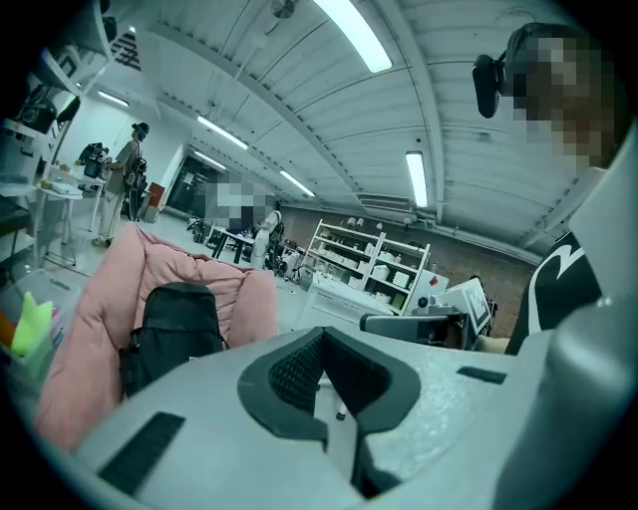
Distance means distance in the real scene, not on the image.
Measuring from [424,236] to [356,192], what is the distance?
2.001 m

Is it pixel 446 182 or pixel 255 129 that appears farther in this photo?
pixel 255 129

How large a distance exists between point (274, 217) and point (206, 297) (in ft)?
8.542

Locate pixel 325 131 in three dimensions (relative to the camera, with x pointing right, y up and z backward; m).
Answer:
(0.071, 2.099, -2.175)

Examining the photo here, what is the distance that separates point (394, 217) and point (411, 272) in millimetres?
1532

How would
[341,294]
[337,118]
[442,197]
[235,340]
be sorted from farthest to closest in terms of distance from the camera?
[442,197], [337,118], [341,294], [235,340]

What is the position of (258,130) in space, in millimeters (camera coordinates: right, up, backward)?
(-1398, 2752, -2673)

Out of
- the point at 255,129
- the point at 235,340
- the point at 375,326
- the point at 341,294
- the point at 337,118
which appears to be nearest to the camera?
the point at 375,326

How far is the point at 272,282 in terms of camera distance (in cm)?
62.7

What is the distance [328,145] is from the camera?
2522mm

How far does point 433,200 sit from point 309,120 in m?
2.798

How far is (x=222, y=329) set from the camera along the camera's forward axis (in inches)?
18.91

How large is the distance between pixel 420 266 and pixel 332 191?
3.262m

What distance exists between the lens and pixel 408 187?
2669 millimetres

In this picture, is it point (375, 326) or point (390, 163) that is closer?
point (375, 326)

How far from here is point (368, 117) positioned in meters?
1.566

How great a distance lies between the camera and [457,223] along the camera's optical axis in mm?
2784

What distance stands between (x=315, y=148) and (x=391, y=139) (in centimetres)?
135.6

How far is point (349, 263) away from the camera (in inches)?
147.61

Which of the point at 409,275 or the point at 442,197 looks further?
the point at 409,275

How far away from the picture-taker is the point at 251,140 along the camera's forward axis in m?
3.153

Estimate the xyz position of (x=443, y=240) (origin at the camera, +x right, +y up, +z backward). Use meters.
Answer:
(2.867, 0.313, -2.984)

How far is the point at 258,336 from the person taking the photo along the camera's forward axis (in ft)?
1.530
